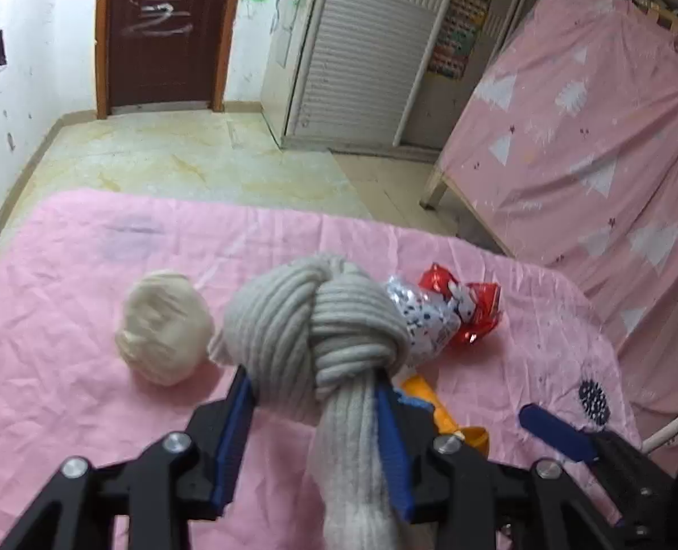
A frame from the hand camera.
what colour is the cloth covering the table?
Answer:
light pink
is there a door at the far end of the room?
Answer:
yes, there's one at the back on the left.
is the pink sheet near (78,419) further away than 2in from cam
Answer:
yes
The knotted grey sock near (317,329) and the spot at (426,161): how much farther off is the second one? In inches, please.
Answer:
89.9in
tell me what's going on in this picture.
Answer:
a gripper is holding a knotted, ribbed knit item over a cloth-covered table. a pale round bundle sits to the left, and some shiny wrapped stuff and an orange object are to the right. behind the table there's a tiled floor, a door, a cabinet and another piece of furniture draped in patterned fabric.
